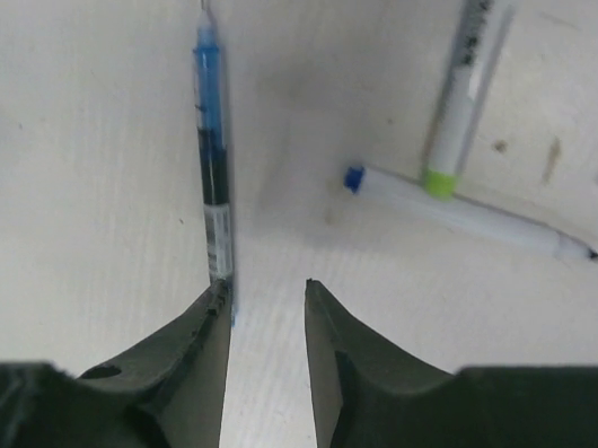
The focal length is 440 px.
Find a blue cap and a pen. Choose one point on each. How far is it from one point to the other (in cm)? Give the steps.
Blue cap: pixel (354, 175), depth ≈ 14.5 cm
Pen: pixel (492, 2), depth ≈ 11.3 cm
Offset across the image ≈ 5.0 cm
Depth offset = 14.5 − 11.3 = 3.2 cm
Total distance = √(offset across the image² + depth offset²) = √(5.0² + 3.2²) = 5.9 cm
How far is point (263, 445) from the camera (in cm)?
23.1
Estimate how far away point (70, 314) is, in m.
0.212
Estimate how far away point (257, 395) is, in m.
0.213
